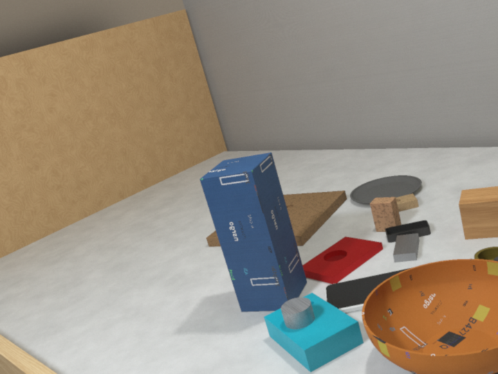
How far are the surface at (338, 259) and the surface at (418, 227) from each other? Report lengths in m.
around 0.15 metres
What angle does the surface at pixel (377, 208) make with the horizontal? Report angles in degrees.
around 90°
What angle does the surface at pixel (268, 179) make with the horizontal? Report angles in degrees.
around 90°
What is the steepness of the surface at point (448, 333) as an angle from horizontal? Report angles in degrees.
around 1°
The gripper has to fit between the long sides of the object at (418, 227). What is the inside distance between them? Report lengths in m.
around 0.03 metres
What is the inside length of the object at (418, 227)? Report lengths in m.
around 0.07 metres
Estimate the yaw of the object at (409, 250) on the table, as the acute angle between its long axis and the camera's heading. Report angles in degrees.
around 24°
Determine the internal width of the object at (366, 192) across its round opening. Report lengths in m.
around 0.14 metres
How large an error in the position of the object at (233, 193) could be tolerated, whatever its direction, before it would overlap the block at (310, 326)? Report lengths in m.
around 0.03 metres
